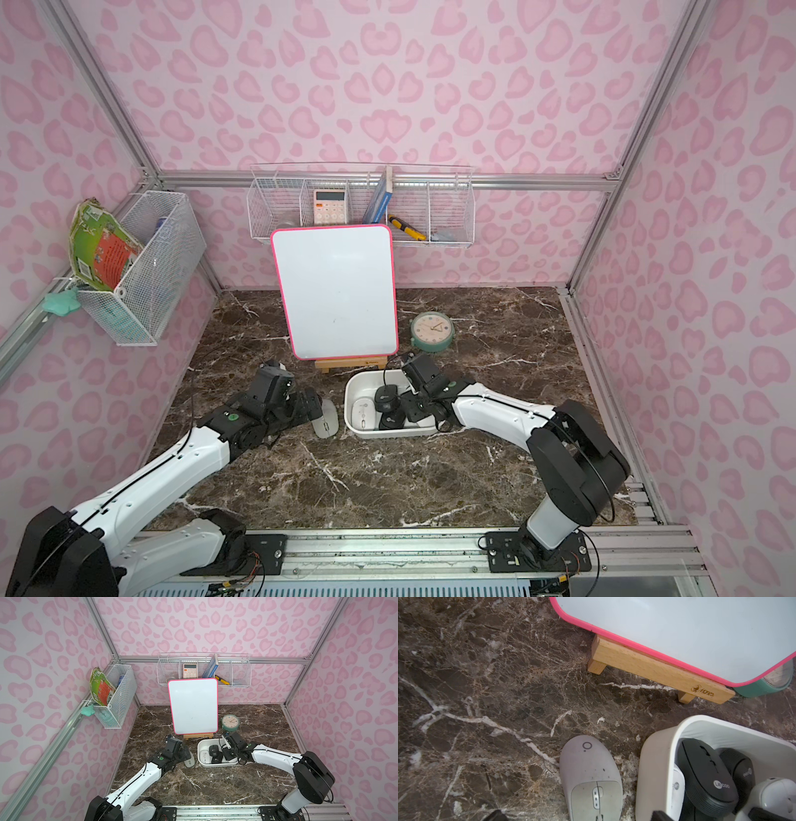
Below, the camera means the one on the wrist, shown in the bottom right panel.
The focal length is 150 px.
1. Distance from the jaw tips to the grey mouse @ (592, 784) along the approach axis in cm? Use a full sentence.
The forward offset of the grey mouse @ (592, 784) from the gripper's fingertips along the gripper's axis is 5.3 cm.
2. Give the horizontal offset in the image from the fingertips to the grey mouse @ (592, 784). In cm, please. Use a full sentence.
Measured left/right from the fingertips, the grey mouse @ (592, 784) sits 1.4 cm right.
